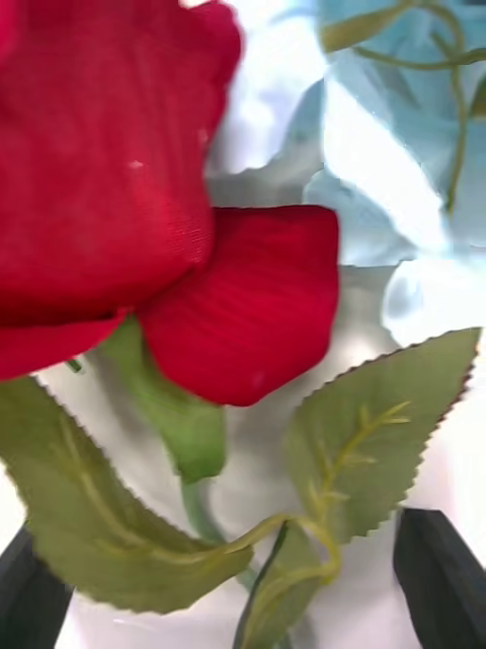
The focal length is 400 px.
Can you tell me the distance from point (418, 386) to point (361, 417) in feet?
0.04

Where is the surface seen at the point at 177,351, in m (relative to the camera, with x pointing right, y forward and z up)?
(-0.010, 0.063, -0.004)

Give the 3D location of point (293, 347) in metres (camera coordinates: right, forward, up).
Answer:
(0.009, 0.070, -0.004)

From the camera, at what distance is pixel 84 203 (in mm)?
48

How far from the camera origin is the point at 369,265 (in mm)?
93

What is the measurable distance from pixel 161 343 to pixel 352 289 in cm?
5.7

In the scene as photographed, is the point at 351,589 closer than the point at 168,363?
No

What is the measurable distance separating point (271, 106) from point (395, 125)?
49mm

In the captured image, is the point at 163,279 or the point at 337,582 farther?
the point at 337,582

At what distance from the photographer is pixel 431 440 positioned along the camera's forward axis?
10.3 centimetres

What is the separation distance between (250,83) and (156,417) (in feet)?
0.18

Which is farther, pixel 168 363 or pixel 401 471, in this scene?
pixel 401 471

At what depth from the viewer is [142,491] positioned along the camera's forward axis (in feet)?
0.34

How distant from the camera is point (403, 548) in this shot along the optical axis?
4.01 inches

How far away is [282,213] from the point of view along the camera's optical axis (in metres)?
0.08

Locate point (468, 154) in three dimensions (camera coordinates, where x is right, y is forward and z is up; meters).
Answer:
(0.056, 0.097, 0.042)

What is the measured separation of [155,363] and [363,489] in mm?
60

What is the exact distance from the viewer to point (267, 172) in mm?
100

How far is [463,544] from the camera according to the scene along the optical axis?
3.57 inches

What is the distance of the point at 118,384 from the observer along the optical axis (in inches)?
4.05

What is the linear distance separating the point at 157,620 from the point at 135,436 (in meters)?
0.05
